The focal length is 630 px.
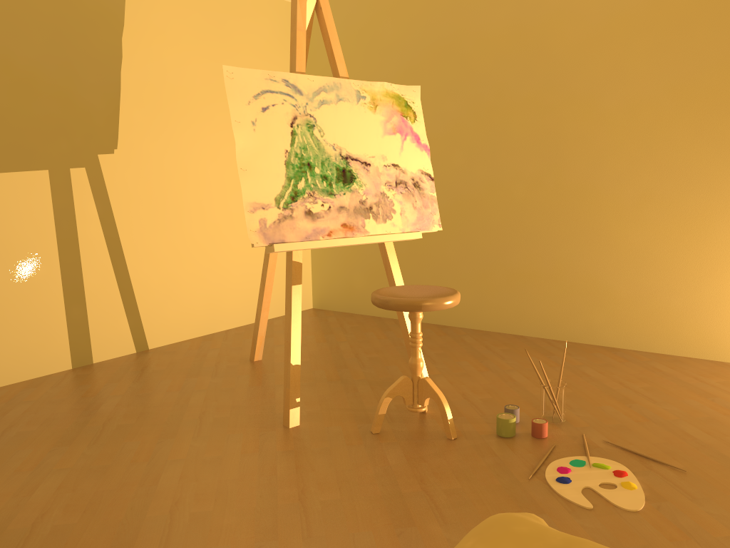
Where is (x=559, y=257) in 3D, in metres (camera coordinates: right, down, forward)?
(1.17, -0.10, 3.80)

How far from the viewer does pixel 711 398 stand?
9.16 feet

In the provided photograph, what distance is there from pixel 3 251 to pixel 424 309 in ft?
7.20

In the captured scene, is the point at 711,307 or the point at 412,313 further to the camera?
the point at 711,307

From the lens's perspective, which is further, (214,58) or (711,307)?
(214,58)

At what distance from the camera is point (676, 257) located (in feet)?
11.2

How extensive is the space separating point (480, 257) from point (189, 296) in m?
1.89

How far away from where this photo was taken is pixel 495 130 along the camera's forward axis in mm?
3948

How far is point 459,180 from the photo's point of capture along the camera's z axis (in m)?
4.14

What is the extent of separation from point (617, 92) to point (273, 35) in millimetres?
2388

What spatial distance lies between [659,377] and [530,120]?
1650 mm

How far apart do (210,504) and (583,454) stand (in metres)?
1.29

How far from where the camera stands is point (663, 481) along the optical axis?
6.67 feet

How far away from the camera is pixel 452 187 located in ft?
13.7

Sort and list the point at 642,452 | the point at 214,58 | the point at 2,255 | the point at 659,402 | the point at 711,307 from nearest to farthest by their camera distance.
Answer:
the point at 642,452 < the point at 659,402 < the point at 2,255 < the point at 711,307 < the point at 214,58

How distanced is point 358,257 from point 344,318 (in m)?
0.46

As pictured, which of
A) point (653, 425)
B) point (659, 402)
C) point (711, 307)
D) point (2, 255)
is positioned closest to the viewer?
point (653, 425)

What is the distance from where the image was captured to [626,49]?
11.3 ft

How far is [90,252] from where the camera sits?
11.5ft

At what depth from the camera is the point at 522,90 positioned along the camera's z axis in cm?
381

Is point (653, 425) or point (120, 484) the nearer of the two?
point (120, 484)

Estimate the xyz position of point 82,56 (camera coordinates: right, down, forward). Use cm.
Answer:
(-152, -117, 340)

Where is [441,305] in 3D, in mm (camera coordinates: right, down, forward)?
(281, 114, 2314)
